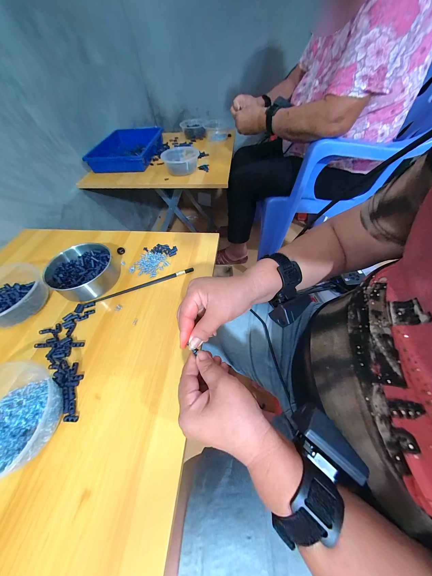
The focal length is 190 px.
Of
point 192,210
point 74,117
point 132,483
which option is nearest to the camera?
point 132,483

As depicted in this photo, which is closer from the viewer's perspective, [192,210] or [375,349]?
[375,349]

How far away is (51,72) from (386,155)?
99.8 centimetres

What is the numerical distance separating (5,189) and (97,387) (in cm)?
57.3

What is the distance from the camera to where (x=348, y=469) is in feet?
0.564

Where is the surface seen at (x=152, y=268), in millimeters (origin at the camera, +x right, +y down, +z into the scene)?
(-145, -44, 438)

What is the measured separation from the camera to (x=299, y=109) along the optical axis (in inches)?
19.64

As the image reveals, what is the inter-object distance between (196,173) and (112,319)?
1.965 feet

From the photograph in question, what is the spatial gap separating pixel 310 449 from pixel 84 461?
28.0 centimetres

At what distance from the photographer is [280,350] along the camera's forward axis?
37.4 centimetres

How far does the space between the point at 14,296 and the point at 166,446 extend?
0.409 metres

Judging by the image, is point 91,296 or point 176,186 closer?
point 91,296

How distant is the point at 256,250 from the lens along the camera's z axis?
1.130 metres

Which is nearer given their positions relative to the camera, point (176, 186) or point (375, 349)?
point (375, 349)

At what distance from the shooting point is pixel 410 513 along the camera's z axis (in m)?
0.170

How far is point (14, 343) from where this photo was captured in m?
0.343

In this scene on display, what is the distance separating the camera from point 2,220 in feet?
1.578

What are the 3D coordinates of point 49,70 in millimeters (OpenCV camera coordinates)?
(-496, -650, 570)

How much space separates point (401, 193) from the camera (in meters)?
0.202

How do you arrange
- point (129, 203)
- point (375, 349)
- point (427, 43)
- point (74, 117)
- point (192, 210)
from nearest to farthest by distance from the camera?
point (375, 349), point (427, 43), point (74, 117), point (129, 203), point (192, 210)

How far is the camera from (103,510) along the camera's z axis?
0.732 ft

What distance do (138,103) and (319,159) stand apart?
0.957 metres

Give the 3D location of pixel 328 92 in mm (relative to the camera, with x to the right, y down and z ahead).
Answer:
(267, -464, 453)
